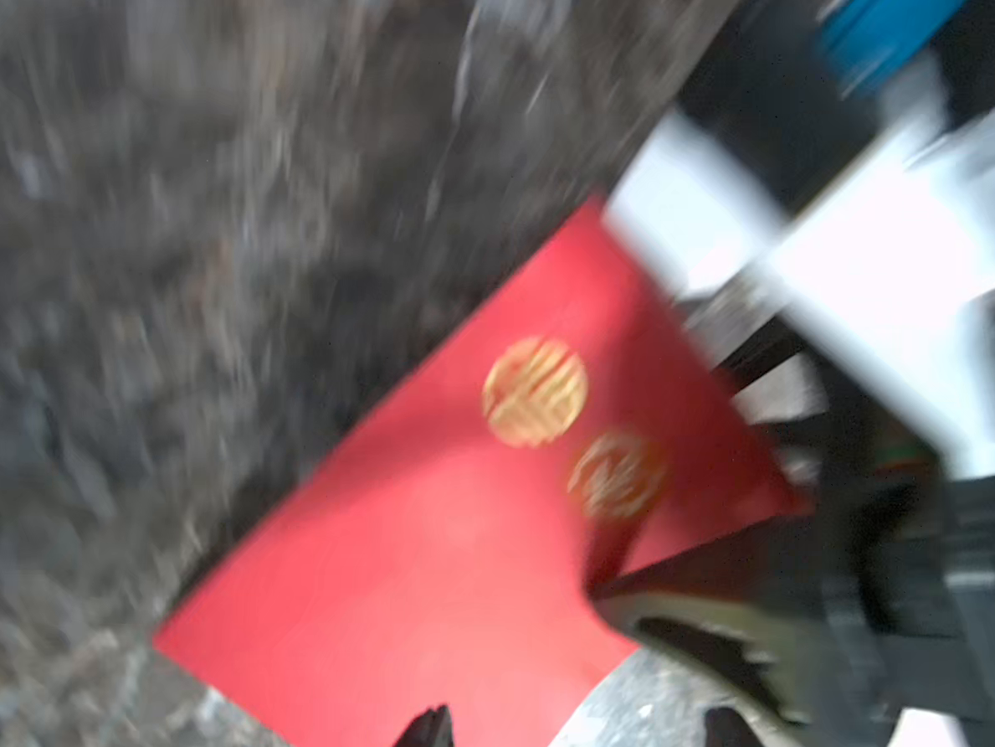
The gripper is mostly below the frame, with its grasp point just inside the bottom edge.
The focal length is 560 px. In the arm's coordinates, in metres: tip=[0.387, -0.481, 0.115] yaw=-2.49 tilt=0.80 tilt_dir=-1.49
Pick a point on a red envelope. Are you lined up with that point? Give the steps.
Red envelope: pixel (561, 444)
Where the gripper would land, going straight down: (440, 649)
Offset right in the image ≈ 0.024 m
Offset up in the image ≈ 0.052 m
Image right, in the arm's axes = (cos(yaw), sin(yaw)) = (cos(-2.49), sin(-2.49)) = (-0.795, -0.606)
Image up, in the arm's axes = (-sin(yaw), cos(yaw)) = (0.606, -0.795)
Move = offset right × image right + offset up × image up = 0.024 × (-0.795, -0.606) + 0.052 × (0.606, -0.795) = (0.012, -0.056) m
New position = tip + move = (0.387, -0.481) + (0.012, -0.056) = (0.399, -0.537) m
Length of the move = √(0.012² + (-0.056)²) = 0.057 m
Lined up (within 0.02 m)? 0.057 ≥ 0.02, so no
